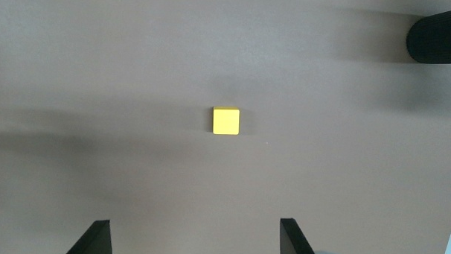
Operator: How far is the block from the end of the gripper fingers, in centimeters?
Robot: 40.8
